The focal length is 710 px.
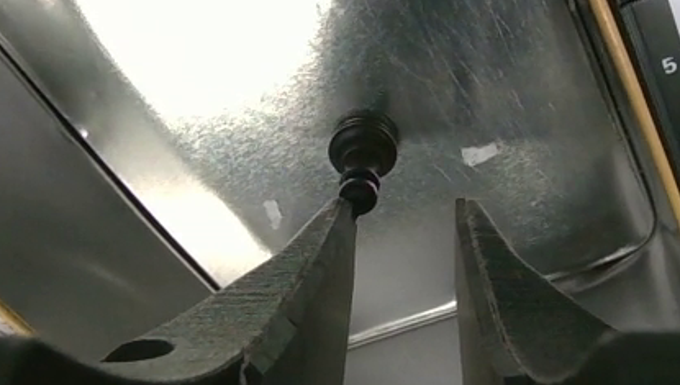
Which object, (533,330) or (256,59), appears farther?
(256,59)

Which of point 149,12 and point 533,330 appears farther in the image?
point 149,12

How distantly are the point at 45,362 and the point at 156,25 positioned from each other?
0.12 meters

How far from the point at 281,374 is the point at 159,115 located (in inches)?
3.93

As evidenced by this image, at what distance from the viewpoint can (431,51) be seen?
5.88 inches

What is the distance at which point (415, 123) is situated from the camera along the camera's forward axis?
162mm

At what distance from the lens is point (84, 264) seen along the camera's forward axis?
0.16 meters

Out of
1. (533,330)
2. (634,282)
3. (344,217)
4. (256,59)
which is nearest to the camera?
(533,330)

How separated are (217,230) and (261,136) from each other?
1.25 inches

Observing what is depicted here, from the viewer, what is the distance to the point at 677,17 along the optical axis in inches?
4.90

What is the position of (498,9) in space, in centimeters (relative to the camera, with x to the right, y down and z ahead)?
(3.3, -3.8, 14.1)

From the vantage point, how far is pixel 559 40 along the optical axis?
0.473 feet

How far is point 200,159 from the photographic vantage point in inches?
6.87

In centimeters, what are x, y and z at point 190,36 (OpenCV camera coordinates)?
(-3.1, -3.3, 15.4)

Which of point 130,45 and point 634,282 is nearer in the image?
point 130,45

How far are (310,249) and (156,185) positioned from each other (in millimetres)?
77

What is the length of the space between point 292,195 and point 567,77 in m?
0.07

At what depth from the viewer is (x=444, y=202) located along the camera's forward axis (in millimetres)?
176

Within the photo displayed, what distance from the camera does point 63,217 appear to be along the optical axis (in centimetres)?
16.2

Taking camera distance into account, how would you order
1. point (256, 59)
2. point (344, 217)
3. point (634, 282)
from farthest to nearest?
point (634, 282) → point (256, 59) → point (344, 217)

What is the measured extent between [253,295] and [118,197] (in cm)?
9.4

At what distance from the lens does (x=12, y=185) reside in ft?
0.50

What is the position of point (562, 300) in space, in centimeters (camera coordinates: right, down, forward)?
(2.9, 1.4, 9.1)
